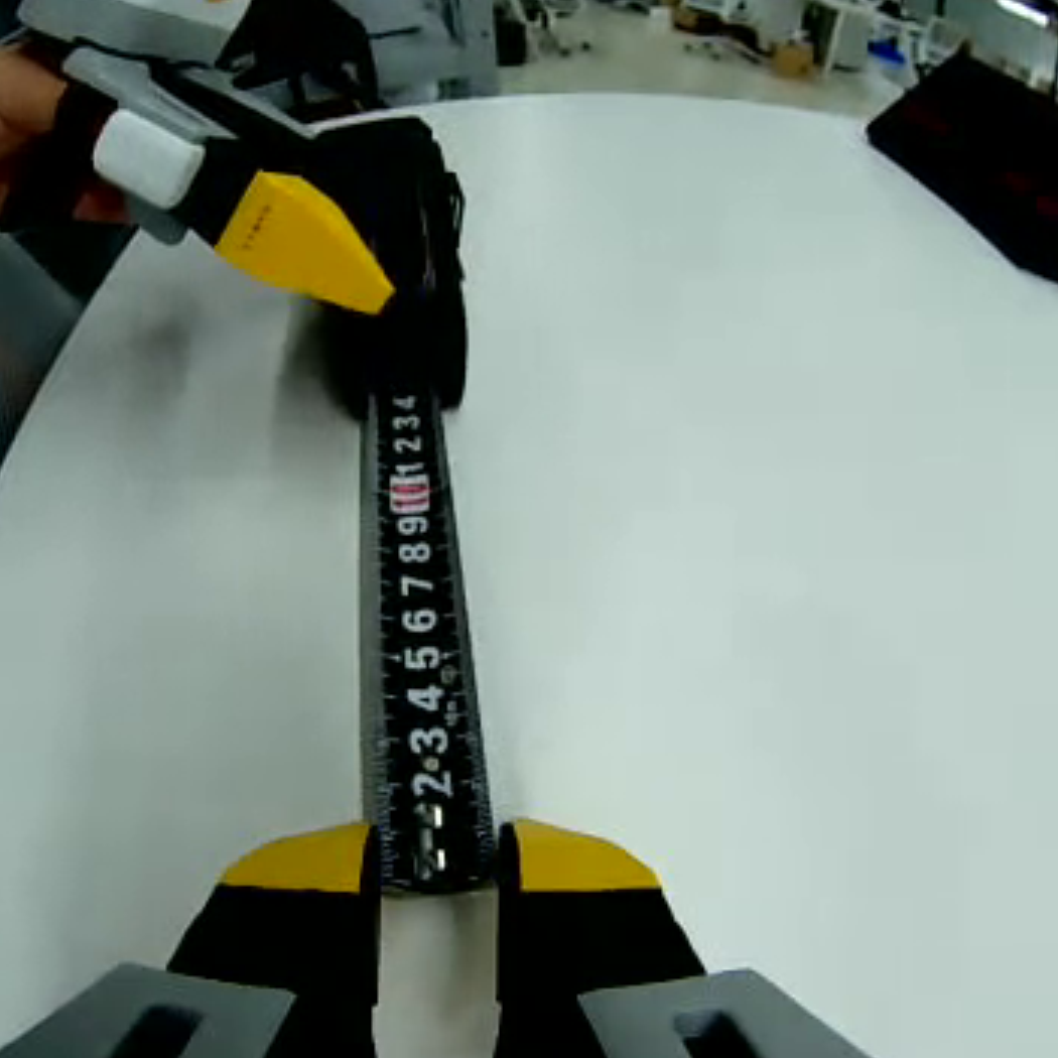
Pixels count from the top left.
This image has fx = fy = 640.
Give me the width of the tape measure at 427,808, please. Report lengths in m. I'd put it at 0.024 m.
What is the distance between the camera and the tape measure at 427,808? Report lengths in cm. 11.2 cm or so.
